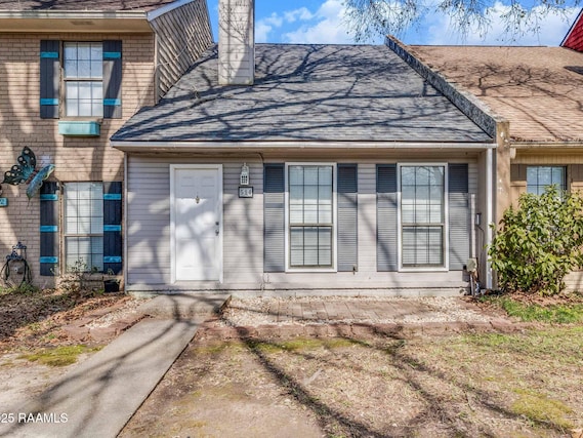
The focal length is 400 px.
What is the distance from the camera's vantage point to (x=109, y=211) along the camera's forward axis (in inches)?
291

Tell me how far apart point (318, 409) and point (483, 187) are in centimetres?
498

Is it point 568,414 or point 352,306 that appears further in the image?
point 352,306

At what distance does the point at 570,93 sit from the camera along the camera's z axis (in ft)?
27.7

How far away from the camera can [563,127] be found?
686 centimetres

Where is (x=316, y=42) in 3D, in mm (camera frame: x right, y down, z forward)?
(744, -5275, 11881)

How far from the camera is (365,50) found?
11.4 metres

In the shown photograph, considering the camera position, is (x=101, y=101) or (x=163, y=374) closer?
(x=163, y=374)

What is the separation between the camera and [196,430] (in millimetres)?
2909

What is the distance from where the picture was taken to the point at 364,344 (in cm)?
465

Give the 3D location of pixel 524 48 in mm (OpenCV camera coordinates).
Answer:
(6825, -4987, 11438)

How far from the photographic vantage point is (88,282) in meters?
7.42

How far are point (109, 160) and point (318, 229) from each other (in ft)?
13.4

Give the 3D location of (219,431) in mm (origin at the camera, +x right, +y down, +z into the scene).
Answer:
(-516, 1531, 2888)

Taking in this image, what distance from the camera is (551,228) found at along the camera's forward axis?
611 centimetres

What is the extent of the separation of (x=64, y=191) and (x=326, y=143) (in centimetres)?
498

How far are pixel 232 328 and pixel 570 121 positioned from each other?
6.97 metres

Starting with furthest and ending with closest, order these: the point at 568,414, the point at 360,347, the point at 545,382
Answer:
1. the point at 360,347
2. the point at 545,382
3. the point at 568,414

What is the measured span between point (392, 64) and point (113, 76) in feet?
22.1

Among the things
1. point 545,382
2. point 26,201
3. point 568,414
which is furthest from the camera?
point 26,201

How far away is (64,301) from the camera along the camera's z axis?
677 cm

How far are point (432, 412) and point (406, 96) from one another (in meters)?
6.71

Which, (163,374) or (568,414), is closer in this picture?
(568,414)
